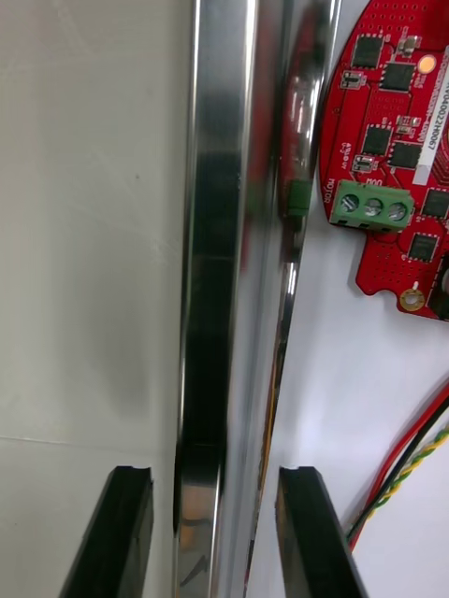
Give me the range from the camera to the spot at pixel [382, 470]. (in cm)
Answer:
about 11.7 centimetres
Give me the range from the camera to the spot at pixel [40, 314]. (in cm)
Answer:
about 11.2 centimetres
Give me the range from the camera to the red board seen at [404, 138]. (in cm)
Answer:
about 8.5 centimetres
Give me the range from the camera to the spot at pixel [55, 154]. (in cm)
Answer:
about 9.7 centimetres
Give me the range from the camera to the spot at pixel [108, 161]. (in cm)
Answer:
about 9.6 centimetres
Give me the range from the camera to the spot at pixel [159, 376]. (in cm)
Answer:
about 11.4 centimetres
Find the distance between the spot at pixel [277, 556] and the camera. (in cm)
Answer:
about 13.1 centimetres
